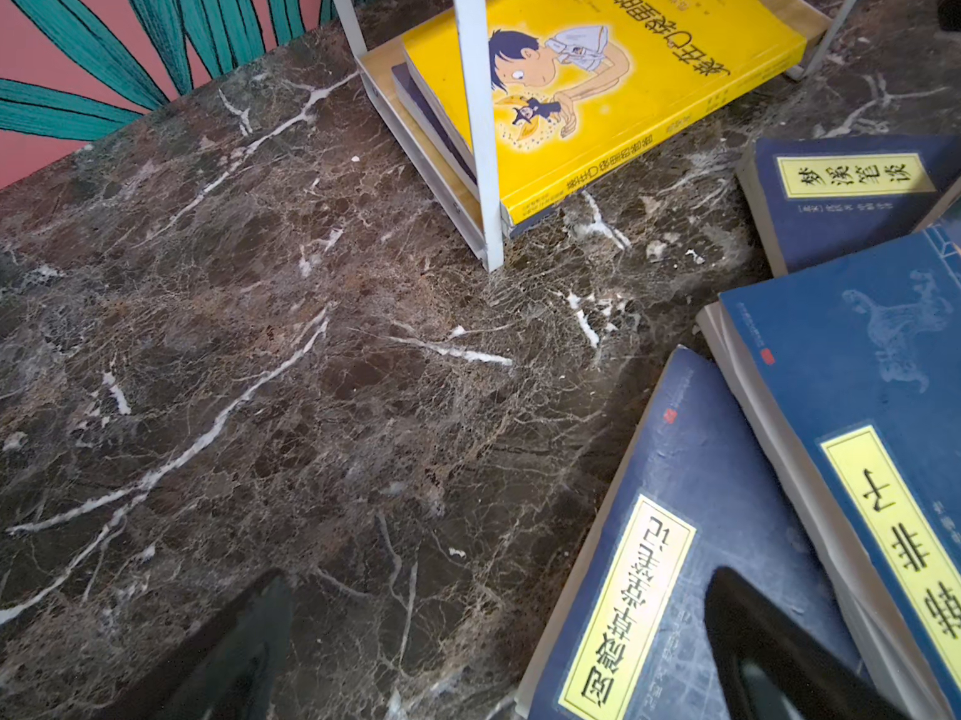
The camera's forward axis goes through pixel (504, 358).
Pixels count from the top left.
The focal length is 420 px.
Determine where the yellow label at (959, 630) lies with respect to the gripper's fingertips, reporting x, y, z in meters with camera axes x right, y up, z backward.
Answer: (0.183, -0.051, -0.071)
